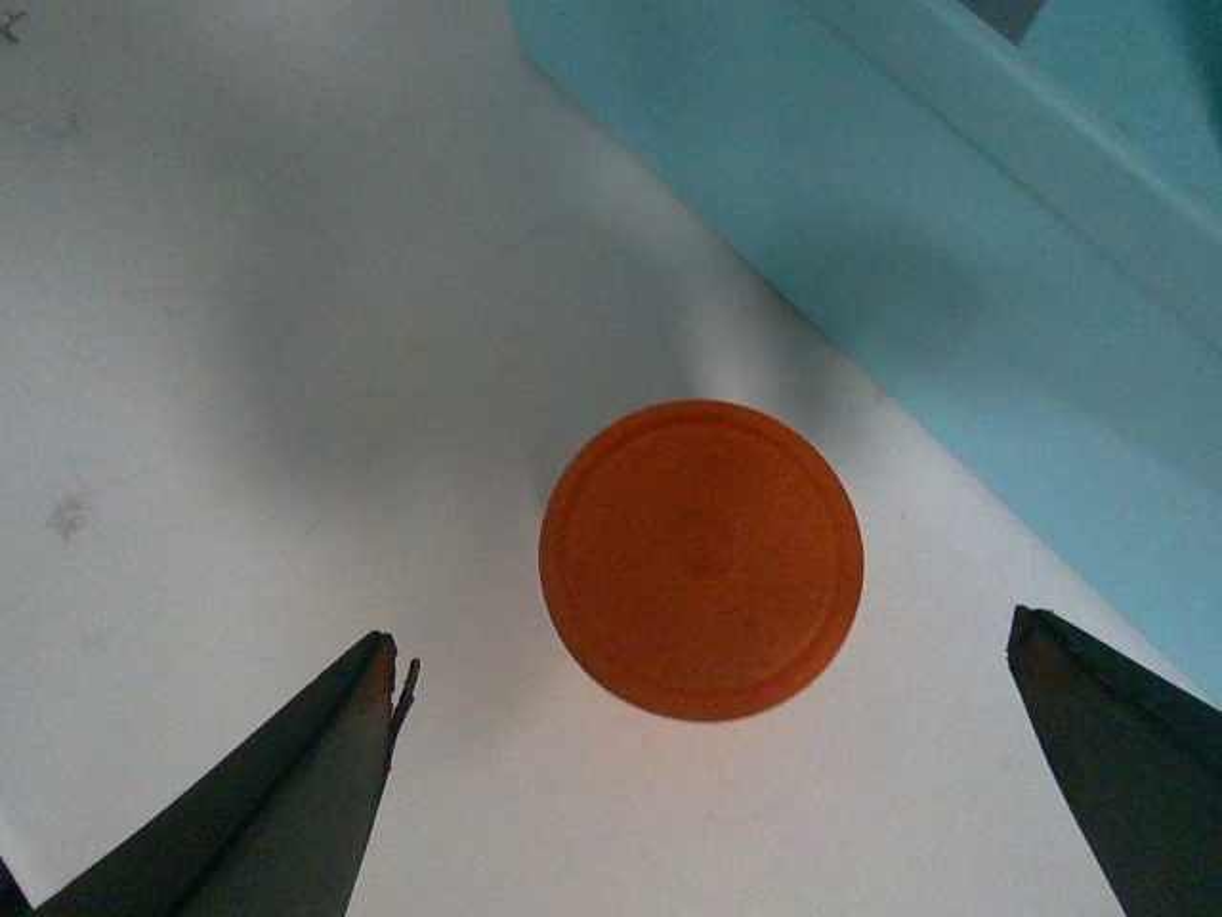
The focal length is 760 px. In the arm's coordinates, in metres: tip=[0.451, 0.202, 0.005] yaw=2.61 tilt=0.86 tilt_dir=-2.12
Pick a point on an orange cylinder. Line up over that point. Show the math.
Orange cylinder: at (701, 558)
Spot straight below the gripper: (668, 641)
Error right in the image ≈ 0.005 m
Error up in the image ≈ 0.011 m
Image right, in the arm's axes = (cos(yaw), sin(yaw)) = (cos(2.61), sin(2.61)) = (-0.862, 0.507)
Image up, in the arm's axes = (-sin(yaw), cos(yaw)) = (-0.507, -0.862)
Move = error right × image right + error up × image up = 0.005 × (-0.862, 0.507) + 0.011 × (-0.507, -0.862) = (-0.010, -0.007) m
Target = tip + move = (0.451, 0.202) + (-0.010, -0.007) = (0.441, 0.195) m
Length of the move = √((-0.010)² + (-0.007)²) = 0.012 m
Already lined up (within 0.02 m)? 0.012 < 0.02, so yes
